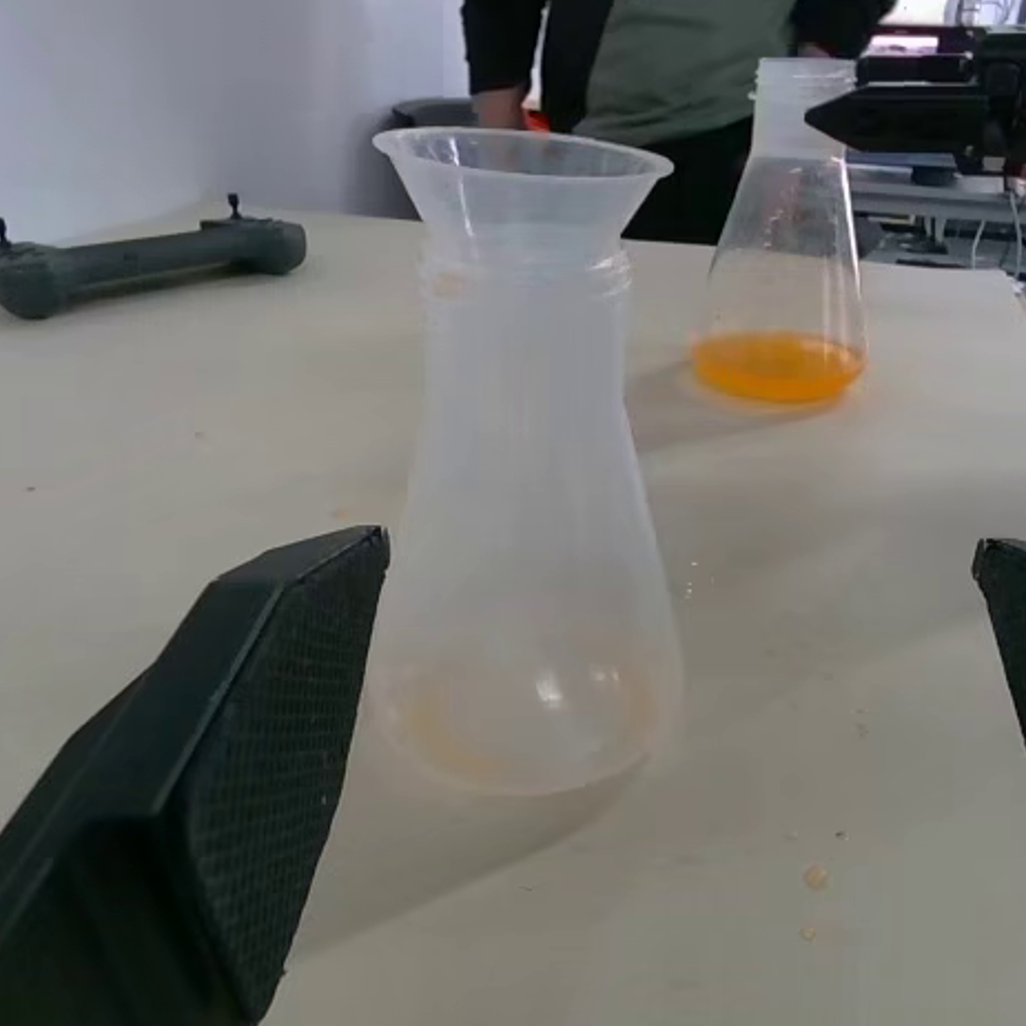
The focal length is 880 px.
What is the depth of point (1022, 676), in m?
0.095
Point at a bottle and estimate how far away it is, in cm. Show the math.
Location: (781, 337)
Endpoints: (778, 60), (778, 402)
Span in the image = 402 − 60 = 342 px
Actual span ≈ 16.0 cm
Depth = focal length × actual span / span in the image = 880 × 16.0 / 342 = 41.2 cm
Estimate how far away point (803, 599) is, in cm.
29.6
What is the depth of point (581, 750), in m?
0.227
